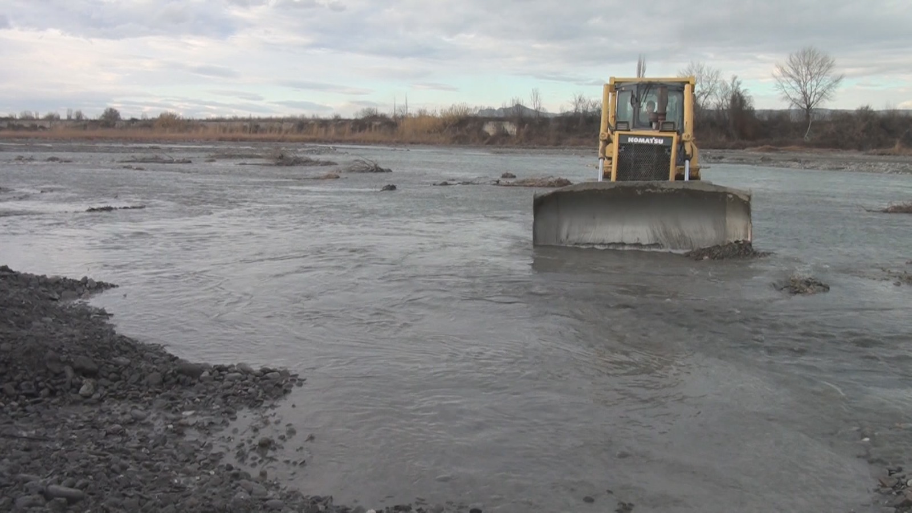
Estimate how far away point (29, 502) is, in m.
3.688
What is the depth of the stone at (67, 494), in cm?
379.3
